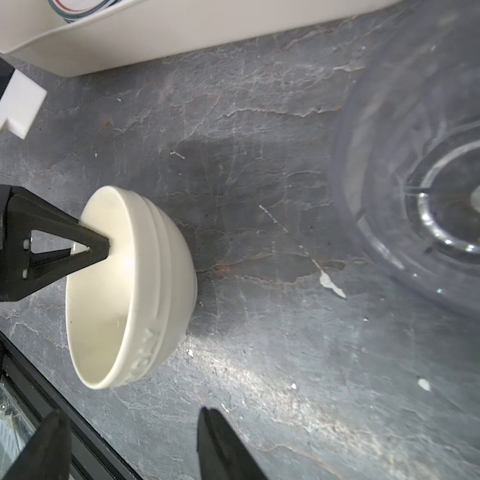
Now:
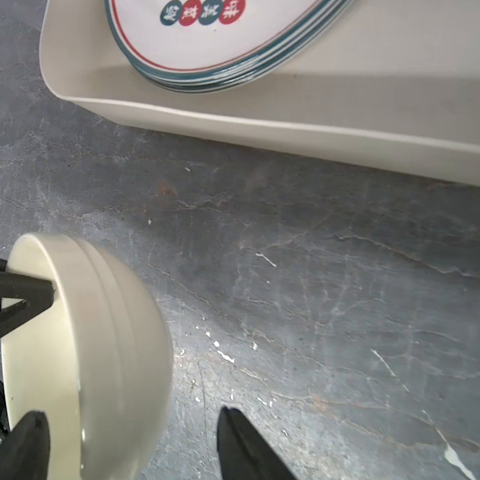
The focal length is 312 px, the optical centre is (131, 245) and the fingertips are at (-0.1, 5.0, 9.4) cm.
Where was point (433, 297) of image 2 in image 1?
[299, 140]
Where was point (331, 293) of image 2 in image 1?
[225, 166]
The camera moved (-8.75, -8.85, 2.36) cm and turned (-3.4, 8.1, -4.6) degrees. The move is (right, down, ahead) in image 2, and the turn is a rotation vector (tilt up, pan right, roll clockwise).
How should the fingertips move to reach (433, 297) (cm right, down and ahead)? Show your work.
Match in image 1: (299, 140)
Lens distortion: small
Without the rotation = (299, 140) rotated by (3.4, -8.1, 4.6) degrees = (257, 138)
Shift in x = 257 - 433 = -176 px
Pixels from centre = 257 - 131 = 126 px
Depth = (focal length * move right - pixels from centre * move ahead) / shift = (312 * (-8.75) - 126 * 2.36) / (-176) = (-2730 - 297.36) / (-176) = -3027.36 / (-176) = 17.2 cm
Right of the camera ~ 16.8 cm
Down from the camera ~ 2.6 cm
Offset = (right, down, depth) - fingertips = (16.8, 2.6, 17.2) - (-0.1, 5.0, 9.4) = (16.9, -2.4, 7.8) cm
Between the fingers? no
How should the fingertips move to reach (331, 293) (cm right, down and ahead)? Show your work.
Match in image 1: (225, 166)
Lens distortion: small
Without the rotation = (225, 166) rotated by (3.4, -8.1, 4.6) degrees = (186, 155)
Shift in x = 186 - 331 = -145 px
Pixels from centre = 186 - 131 = 55 px
Depth = (focal length * move right - pixels from centre * move ahead) / shift = (312 * (-8.75) - 55 * 2.36) / (-145) = (-2730 - 129.8) / (-145) = -2859.8 / (-145) = 19.7 cm
Right of the camera ~ 12.7 cm
Down from the camera ~ 2.8 cm
Offset = (right, down, depth) - fingertips = (12.7, 2.8, 19.7) - (-0.1, 5.0, 9.4) = (12.8, -2.2, 10.3) cm
Between the fingers? no
